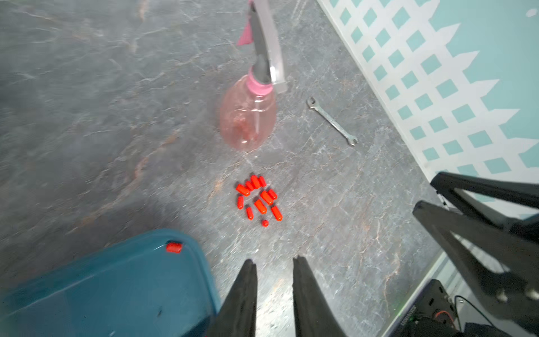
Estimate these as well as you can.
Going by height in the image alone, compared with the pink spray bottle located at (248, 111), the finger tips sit lower.
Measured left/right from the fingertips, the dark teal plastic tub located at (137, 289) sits 16.5 centimetres to the left.
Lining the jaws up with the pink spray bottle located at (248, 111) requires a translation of 2.9 centimetres to the left and 3.6 centimetres up.
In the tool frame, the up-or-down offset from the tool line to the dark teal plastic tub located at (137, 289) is 14.6 centimetres down.
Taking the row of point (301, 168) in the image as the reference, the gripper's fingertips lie below it.
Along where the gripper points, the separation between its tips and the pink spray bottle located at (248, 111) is 17.7 centimetres.
